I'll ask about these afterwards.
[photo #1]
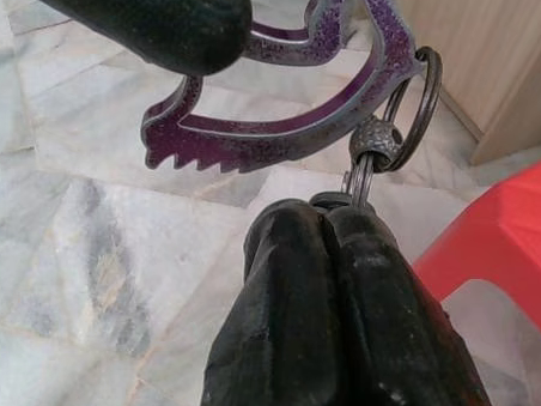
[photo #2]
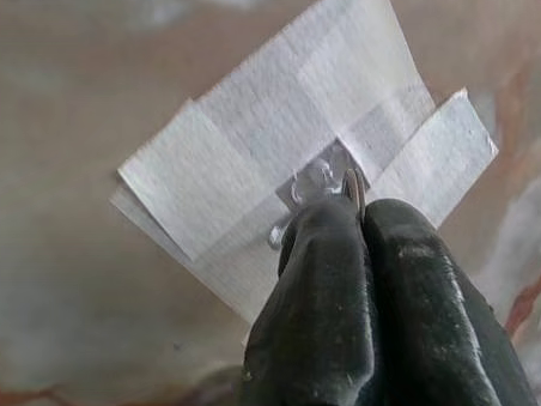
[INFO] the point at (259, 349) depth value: 0.061 m.
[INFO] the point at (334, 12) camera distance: 0.136 m.
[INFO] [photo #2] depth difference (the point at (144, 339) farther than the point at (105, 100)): 0.028 m.
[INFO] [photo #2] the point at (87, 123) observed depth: 0.121 m.
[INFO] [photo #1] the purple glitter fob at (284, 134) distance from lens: 0.113 m.
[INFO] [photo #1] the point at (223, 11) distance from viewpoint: 0.073 m.
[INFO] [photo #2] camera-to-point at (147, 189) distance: 0.132 m.
